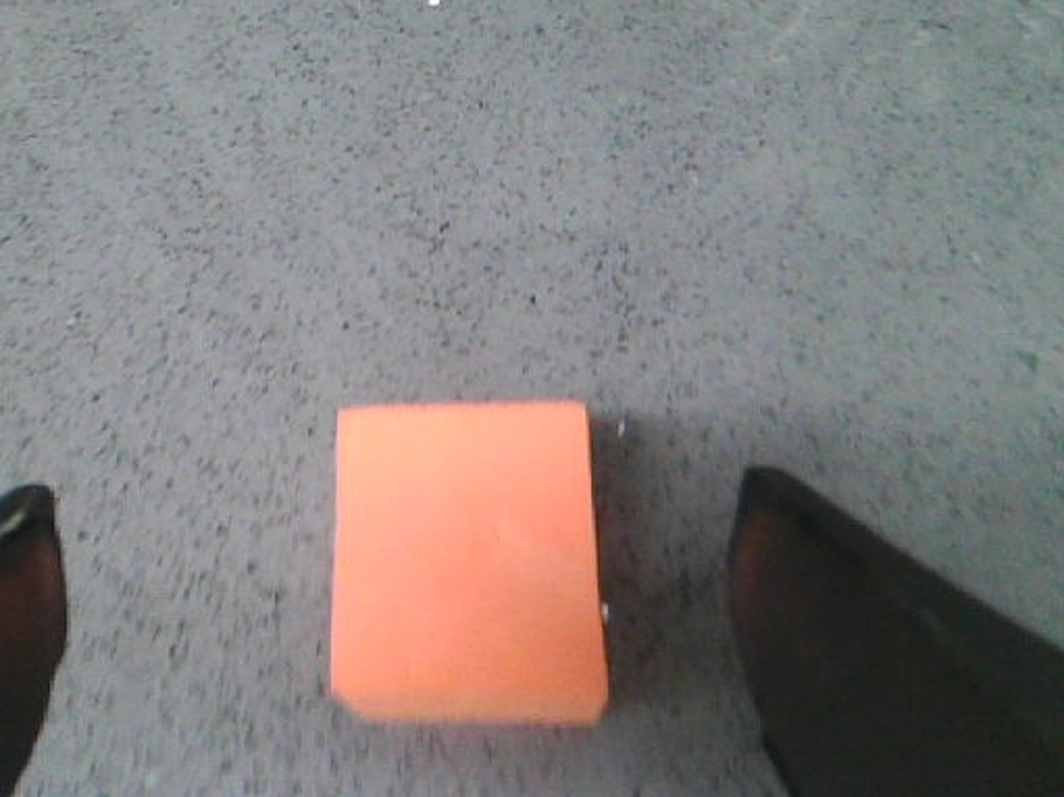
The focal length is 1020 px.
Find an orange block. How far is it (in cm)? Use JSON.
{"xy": [467, 556], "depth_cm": 22.5}
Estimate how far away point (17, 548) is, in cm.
10.0
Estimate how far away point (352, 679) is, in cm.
21.5
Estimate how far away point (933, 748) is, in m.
0.077
